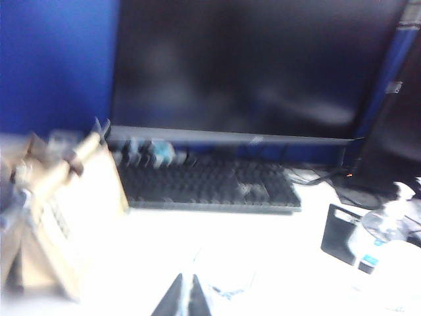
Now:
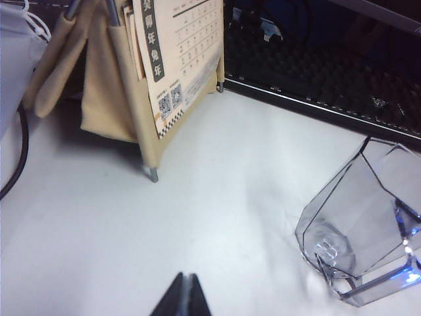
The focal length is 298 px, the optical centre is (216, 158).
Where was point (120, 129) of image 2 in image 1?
[48, 278]
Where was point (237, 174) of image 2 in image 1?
[140, 278]
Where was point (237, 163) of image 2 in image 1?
[140, 269]
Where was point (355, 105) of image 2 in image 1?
[227, 197]
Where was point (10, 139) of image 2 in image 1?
out of view
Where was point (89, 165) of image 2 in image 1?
[31, 304]
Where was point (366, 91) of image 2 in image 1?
[235, 183]
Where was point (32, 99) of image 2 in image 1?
out of view
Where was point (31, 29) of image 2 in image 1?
out of view
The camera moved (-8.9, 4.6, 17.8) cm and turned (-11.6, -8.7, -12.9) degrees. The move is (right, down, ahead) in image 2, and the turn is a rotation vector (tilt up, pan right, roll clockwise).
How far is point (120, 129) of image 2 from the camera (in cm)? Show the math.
Match in image 1: (48, 278)
Lens distortion: small
With the camera's turn undone = (48, 278) rotated by (11.6, 8.7, 12.9) degrees = (96, 176)
Parallax in y = 176 - 129 = 47 px
Pixels from centre = 176 - 158 = 18 px
Depth = (focal length * move down - pixels from centre * move ahead) / parallax = (298 * 4.6 - 18 * 17.8) / 47 = (1370.8 - 320.4) / 47 = 1050.4 / 47 = 22.3 cm
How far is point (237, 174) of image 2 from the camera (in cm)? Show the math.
Match in image 1: (140, 278)
Lens distortion: small
With the camera's turn undone = (140, 278) rotated by (11.6, 8.7, 12.9) degrees = (173, 197)
Parallax in x = 173 - 237 = -64 px
Pixels from centre = 173 - 216 = -43 px
Depth = (focal length * move right - pixels from centre * move ahead) / parallax = (298 * (-8.9) - (-43) * 17.8) / (-64) = (-2652.2 - (-765.4)) / (-64) = -1886.8 / (-64) = 29.5 cm
